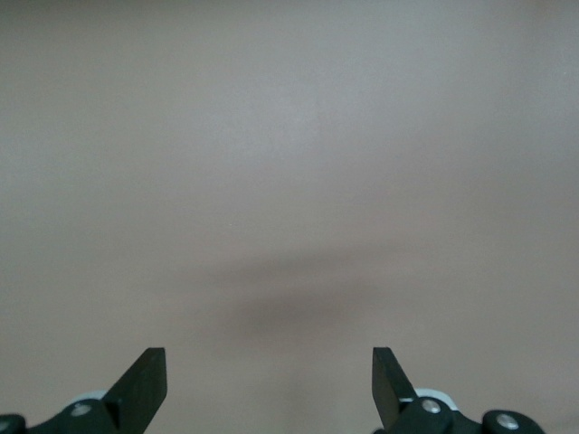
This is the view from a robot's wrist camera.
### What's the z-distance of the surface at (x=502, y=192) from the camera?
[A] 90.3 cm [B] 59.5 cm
[B] 59.5 cm

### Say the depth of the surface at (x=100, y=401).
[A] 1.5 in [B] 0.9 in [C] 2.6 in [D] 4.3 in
[D] 4.3 in

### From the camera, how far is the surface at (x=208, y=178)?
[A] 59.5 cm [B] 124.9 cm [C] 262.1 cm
[A] 59.5 cm

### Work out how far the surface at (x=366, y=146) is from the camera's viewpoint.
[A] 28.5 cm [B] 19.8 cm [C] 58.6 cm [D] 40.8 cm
[C] 58.6 cm

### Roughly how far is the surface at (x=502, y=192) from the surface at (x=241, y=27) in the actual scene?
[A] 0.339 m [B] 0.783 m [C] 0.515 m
[C] 0.515 m

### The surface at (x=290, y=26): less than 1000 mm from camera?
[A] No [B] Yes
[B] Yes

